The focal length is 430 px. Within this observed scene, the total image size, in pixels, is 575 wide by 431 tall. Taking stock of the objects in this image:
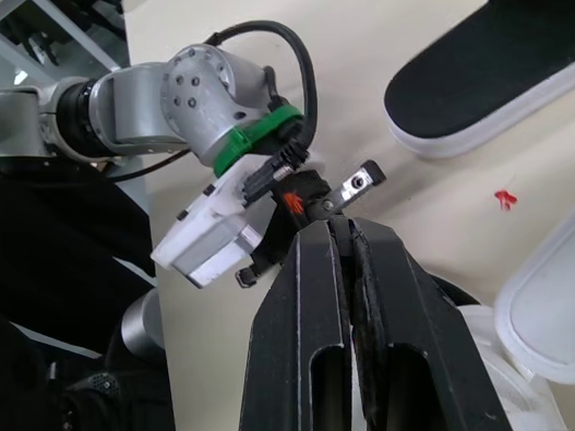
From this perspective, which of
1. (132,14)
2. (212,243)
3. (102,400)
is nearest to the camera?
(212,243)

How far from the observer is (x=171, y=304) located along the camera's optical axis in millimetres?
363

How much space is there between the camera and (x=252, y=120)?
0.25 meters

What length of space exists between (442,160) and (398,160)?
0.03m

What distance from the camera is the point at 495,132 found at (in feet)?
0.85

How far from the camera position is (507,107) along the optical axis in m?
0.25

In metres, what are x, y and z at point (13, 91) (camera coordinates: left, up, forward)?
(0.212, 0.097, 0.332)

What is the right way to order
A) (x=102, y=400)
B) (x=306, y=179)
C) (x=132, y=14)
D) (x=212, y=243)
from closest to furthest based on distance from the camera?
(x=212, y=243)
(x=306, y=179)
(x=102, y=400)
(x=132, y=14)

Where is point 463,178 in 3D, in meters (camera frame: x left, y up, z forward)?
(-0.115, 0.024, 0.271)

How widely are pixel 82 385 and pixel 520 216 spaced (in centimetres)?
39.4

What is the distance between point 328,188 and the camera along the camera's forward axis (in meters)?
0.25

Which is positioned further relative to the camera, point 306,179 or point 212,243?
point 306,179

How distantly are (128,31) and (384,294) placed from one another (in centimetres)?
68.5

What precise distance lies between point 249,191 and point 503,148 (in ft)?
0.59

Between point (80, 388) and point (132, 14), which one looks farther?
point (132, 14)

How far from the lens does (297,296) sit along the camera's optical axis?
69 millimetres

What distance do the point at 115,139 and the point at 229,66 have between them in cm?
11.3

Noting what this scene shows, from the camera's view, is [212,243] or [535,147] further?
[535,147]

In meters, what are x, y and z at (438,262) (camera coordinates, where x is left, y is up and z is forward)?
(-0.092, -0.029, 0.254)

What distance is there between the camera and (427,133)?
26.6cm

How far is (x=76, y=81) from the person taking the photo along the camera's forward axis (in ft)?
1.07

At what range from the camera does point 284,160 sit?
0.579 feet
